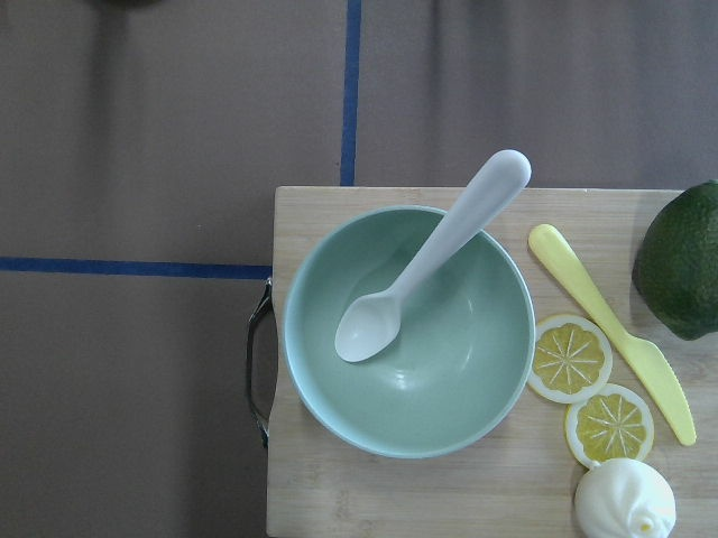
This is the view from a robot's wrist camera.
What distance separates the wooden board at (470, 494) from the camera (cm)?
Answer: Roughly 35.1 centimeters
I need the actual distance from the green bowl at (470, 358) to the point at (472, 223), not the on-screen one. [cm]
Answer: Roughly 9.2 centimeters
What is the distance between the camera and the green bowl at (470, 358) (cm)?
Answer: Roughly 31.8 centimeters
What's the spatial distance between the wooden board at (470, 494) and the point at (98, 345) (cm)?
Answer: Roughly 28.2 centimeters
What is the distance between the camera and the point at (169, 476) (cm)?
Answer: Roughly 36.8 centimeters
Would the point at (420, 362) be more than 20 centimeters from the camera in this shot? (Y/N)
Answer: Y
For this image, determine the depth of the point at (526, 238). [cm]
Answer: Roughly 35.6 centimeters
